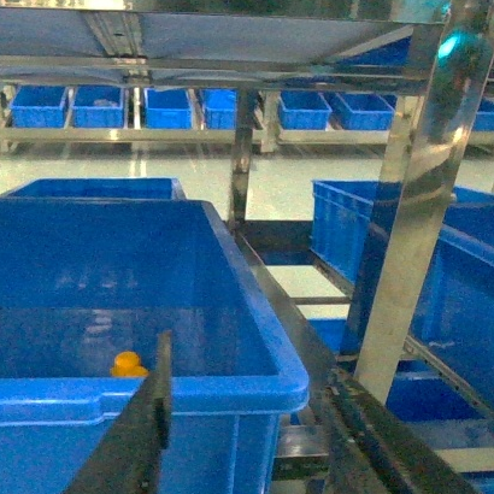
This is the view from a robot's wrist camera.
| lateral correction for the post @ <413, 222> | 0.145 meters to the right |
| end effector advance needed to reach the yellow block @ <127, 364> | 0.302 meters |
| gripper lateral delta to the yellow block @ <127, 364> | 0.080 meters to the left |
| fingertip approach distance the post @ <413, 222> | 0.239 meters |
